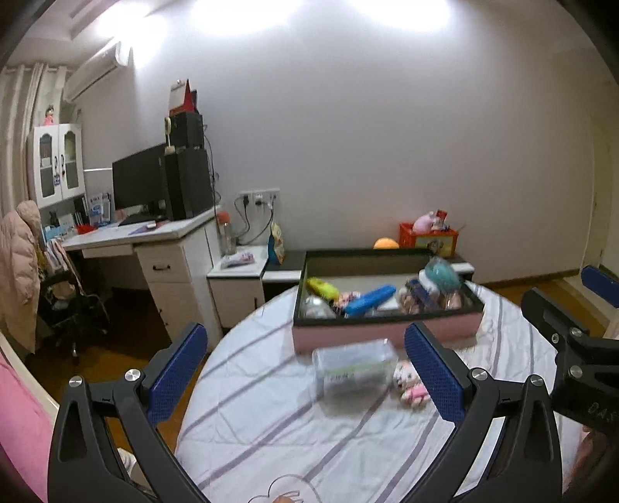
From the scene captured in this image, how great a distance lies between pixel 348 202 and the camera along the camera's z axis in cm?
135.1

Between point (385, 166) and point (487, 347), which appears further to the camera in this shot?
point (385, 166)

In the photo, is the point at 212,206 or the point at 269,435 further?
the point at 212,206

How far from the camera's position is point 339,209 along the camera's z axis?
1369mm

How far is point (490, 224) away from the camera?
1.31m

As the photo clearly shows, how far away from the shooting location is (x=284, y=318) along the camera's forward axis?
374 mm

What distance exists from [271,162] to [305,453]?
1344 millimetres

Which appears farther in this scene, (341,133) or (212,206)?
(212,206)

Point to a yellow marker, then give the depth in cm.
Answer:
(323, 288), 39.1 cm

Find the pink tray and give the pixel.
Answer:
(387, 335)

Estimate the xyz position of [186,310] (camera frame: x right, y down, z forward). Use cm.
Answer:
(-58.7, 28.0, 107.4)

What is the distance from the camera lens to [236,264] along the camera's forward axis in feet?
4.03

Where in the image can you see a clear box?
(354,366)

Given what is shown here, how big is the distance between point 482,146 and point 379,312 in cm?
156.0

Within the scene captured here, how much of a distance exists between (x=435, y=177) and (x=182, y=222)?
144.8cm

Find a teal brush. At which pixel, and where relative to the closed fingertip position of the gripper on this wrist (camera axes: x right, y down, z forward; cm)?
[441,273], offset (22.3, -0.5, 20.7)

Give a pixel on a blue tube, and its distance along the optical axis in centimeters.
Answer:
(370,300), 33.9 centimeters

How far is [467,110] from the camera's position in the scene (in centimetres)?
105.1

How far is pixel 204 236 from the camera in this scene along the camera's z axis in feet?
3.80

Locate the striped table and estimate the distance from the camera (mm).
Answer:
[271, 426], 196 mm

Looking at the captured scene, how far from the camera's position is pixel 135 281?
173.3cm

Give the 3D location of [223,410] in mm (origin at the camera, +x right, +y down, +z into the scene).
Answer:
(-88, 172, 211)

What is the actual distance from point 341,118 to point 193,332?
136.5 cm
